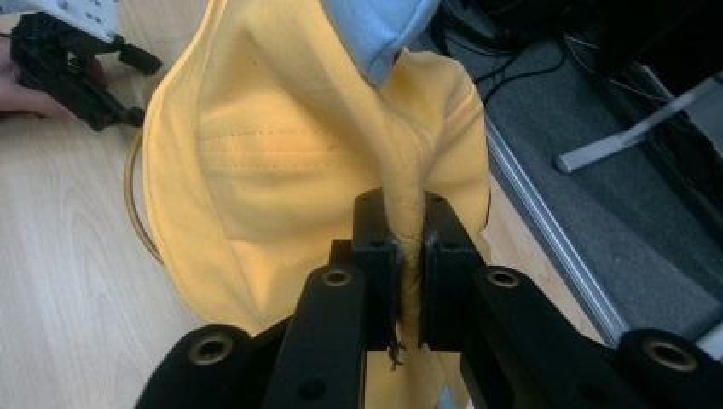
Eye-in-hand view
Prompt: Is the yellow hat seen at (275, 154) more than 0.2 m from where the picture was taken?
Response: No

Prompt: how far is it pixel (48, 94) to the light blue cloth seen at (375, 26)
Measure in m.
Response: 0.400

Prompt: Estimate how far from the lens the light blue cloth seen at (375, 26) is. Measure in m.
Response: 0.080

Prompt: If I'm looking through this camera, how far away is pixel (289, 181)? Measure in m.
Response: 0.132

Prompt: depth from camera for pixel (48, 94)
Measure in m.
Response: 0.343

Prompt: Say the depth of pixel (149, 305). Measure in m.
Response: 0.352

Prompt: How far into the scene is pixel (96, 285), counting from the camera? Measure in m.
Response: 0.348

